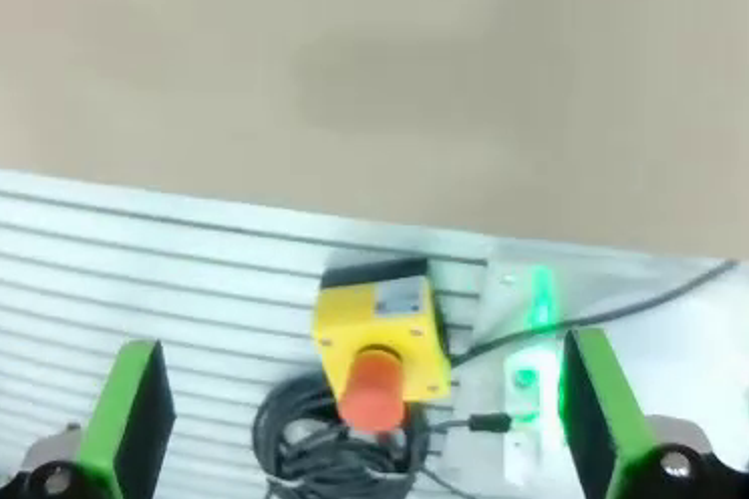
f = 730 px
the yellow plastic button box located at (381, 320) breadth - 0.08m
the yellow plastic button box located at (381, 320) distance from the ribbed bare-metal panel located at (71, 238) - 0.23m
